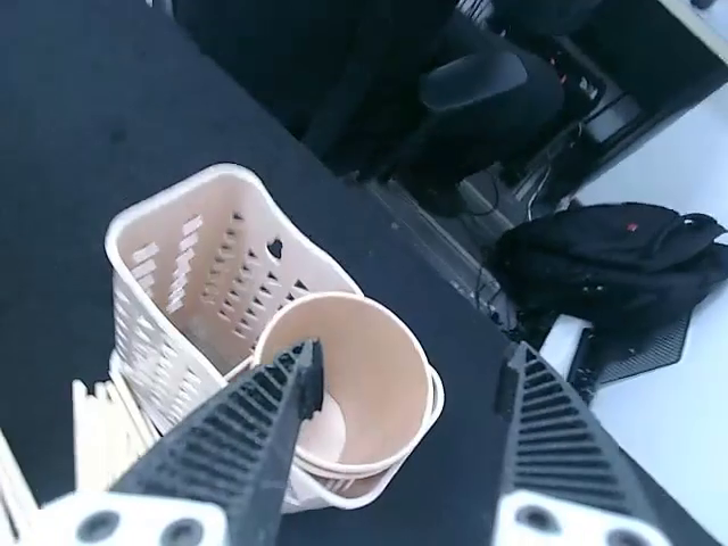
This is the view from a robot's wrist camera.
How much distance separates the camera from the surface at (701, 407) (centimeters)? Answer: 68.3 centimeters
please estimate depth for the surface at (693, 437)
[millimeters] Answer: 661 millimeters
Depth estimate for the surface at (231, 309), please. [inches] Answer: 13.1 inches
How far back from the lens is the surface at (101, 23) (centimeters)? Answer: 43.1 centimeters
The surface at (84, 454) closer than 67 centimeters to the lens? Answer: yep
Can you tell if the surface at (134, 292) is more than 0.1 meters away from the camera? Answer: yep
